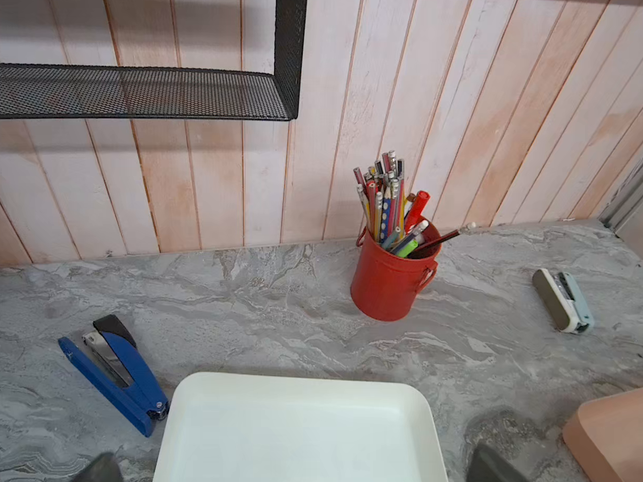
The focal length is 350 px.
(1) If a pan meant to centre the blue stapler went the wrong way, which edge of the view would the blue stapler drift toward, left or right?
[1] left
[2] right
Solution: 1
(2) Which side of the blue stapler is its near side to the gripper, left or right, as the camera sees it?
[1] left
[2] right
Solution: 2
